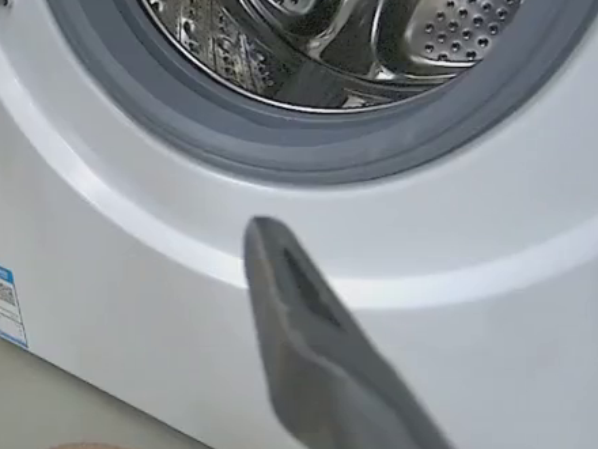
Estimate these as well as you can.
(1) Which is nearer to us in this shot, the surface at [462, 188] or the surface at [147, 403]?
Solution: The surface at [462, 188]
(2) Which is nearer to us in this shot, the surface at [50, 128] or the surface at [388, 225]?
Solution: The surface at [388, 225]
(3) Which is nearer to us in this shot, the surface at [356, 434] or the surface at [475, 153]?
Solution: The surface at [356, 434]
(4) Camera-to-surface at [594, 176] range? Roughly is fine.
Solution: 0.38 meters
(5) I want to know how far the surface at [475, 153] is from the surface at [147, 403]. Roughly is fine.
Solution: 0.38 meters
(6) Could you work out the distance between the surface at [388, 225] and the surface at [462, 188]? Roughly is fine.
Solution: 0.05 meters
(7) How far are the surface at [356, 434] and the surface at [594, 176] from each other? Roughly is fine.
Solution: 0.33 meters
